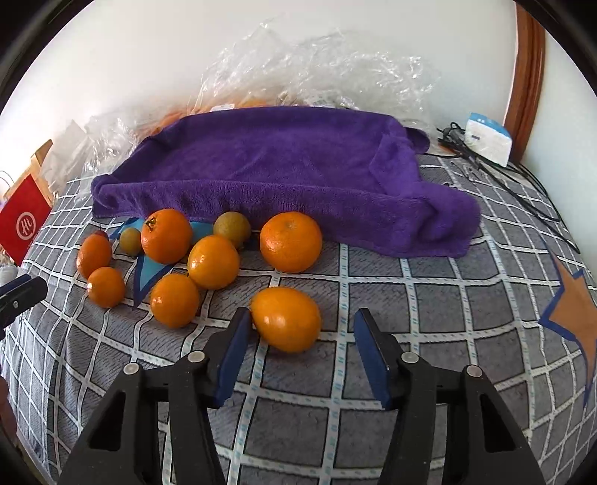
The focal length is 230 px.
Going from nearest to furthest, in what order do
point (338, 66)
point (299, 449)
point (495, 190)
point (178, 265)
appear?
point (299, 449)
point (178, 265)
point (495, 190)
point (338, 66)

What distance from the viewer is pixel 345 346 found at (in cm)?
11.6

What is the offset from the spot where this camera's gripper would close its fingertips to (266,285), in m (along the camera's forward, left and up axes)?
(0.013, 0.024, 0.017)

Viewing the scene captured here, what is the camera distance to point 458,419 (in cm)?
4.7

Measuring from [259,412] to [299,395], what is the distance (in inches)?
0.87

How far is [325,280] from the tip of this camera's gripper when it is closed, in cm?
2.7

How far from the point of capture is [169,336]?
0.115m

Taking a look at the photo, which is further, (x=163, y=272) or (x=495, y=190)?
(x=495, y=190)

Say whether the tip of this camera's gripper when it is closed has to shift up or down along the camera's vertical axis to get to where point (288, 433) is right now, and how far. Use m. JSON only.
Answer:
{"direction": "down", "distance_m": 0.050}

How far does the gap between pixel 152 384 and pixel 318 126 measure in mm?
319

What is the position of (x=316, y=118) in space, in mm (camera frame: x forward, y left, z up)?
(275, -19, 186)

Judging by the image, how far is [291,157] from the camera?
0.231 metres

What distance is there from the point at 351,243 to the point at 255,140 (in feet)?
0.663

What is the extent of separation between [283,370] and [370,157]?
0.224 metres

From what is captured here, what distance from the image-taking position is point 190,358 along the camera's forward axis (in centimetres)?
7.2

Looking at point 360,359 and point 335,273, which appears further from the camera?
point 335,273

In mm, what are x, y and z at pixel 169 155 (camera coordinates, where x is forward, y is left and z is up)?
(268, 192, 142)

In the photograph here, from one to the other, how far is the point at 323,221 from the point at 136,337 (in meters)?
0.150

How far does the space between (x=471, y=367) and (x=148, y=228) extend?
19.8cm

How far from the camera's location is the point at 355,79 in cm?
29.6

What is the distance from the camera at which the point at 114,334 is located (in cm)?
11.5

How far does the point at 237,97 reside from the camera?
1.077ft

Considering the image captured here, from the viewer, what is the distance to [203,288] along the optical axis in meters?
0.132

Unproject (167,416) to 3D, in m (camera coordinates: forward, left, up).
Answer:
(0.087, 0.075, -0.090)

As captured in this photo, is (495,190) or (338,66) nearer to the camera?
(495,190)

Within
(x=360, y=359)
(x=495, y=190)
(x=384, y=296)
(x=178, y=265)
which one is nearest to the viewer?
(x=360, y=359)

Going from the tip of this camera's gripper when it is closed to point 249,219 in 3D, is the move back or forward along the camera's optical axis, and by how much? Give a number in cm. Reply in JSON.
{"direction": "forward", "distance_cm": 3.5}
